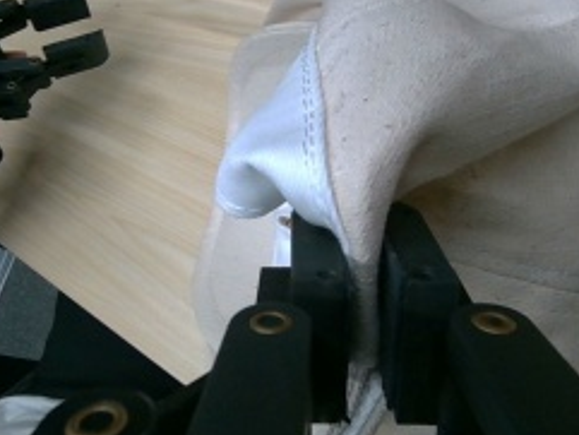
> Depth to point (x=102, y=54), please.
About 34.5 cm
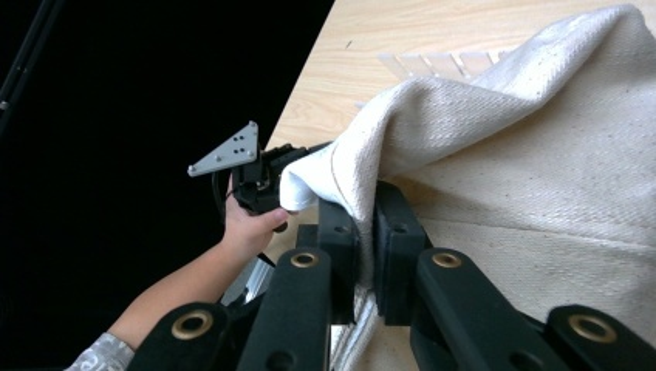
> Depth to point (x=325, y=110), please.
About 55.4 cm
